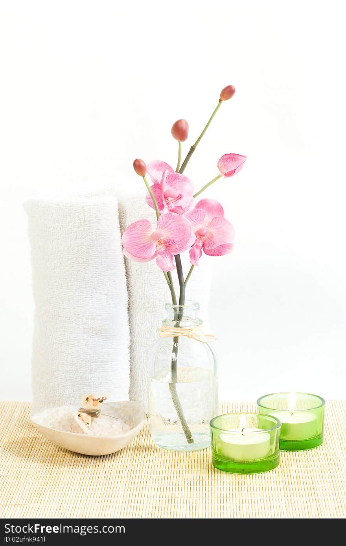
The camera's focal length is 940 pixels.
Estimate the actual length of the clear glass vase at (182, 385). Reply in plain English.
close to 0.124 m
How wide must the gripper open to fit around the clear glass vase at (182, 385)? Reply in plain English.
Probably around 0.057 m.
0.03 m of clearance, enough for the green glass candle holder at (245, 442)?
nope
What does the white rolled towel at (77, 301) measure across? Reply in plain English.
Best guess: 0.085 m.
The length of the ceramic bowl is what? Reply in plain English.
Around 0.085 m long.
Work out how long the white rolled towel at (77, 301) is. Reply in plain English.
0.188 m.
